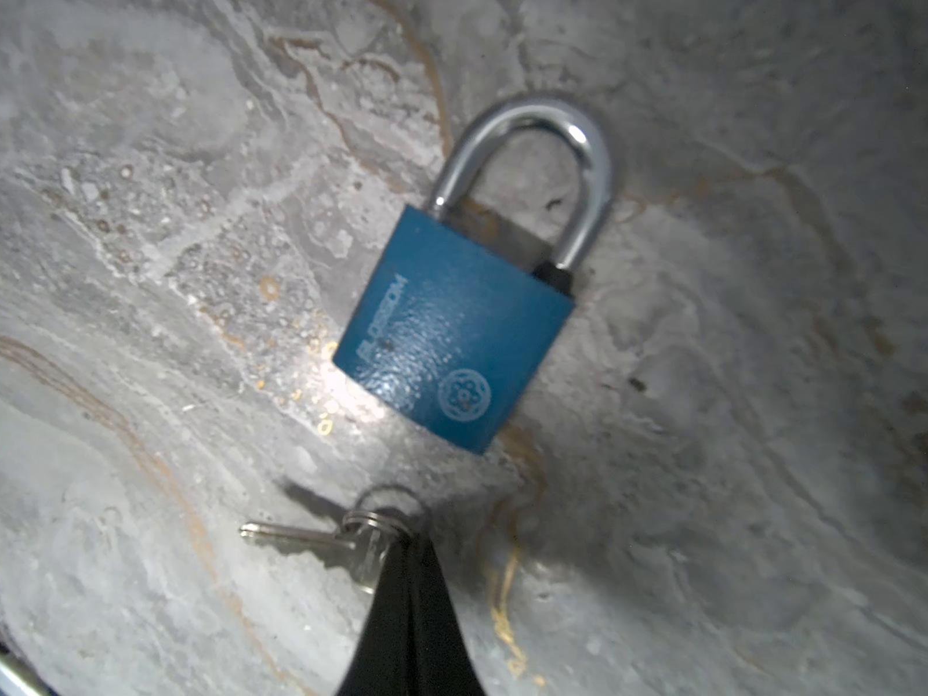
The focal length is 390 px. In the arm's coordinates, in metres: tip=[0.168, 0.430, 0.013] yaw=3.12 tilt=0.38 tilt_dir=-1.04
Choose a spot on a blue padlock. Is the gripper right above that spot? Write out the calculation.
Blue padlock: pixel (454, 337)
Going straight down, the gripper lands at: (409, 547)
Offset right in the image ≈ 0.012 m
Offset up in the image ≈ 0.052 m
Image right, in the arm's axes = (cos(yaw), sin(yaw)) = (cos(3.12), sin(3.12)) = (-1.000, 0.022)
Image up, in the arm's axes = (-sin(yaw), cos(yaw)) = (-0.022, -1.000)
Move = offset right × image right + offset up × image up = 0.012 × (-1.000, 0.022) + 0.052 × (-0.022, -1.000) = (-0.013, -0.052) m
New position = tip + move = (0.168, 0.430) + (-0.013, -0.052) = (0.155, 0.378) m
Distance to move = √((-0.013)² + (-0.052)²) = 0.054 m
Lined up (within 0.02 m)? 0.054 ≥ 0.02, so no
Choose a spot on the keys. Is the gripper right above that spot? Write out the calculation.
Keys: pixel (331, 543)
Going straight down, the gripper lands at: (409, 547)
Offset right in the image ≈ -0.021 m
Offset up in the image ≈ -0.002 m
Image right, in the arm's axes = (cos(yaw), sin(yaw)) = (cos(3.12), sin(3.12)) = (-1.000, 0.022)
Image up, in the arm's axes = (-sin(yaw), cos(yaw)) = (-0.022, -1.000)
Move = offset right × image right + offset up × image up = -0.021 × (-1.000, 0.022) + (-0.002) × (-0.022, -1.000) = (0.021, 0.002) m
New position = tip + move = (0.168, 0.430) + (0.021, 0.002) = (0.189, 0.432) m
Distance to move = √(0.021² + 0.002²) = 0.021 m
Lined up (within 0.02 m)? 0.021 ≥ 0.02, so no
